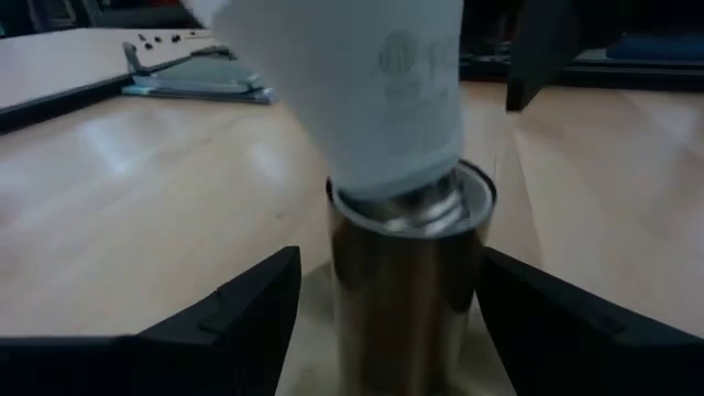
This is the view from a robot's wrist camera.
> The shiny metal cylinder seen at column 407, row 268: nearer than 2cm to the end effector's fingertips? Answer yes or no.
no
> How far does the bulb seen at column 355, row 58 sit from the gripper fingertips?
6.7cm
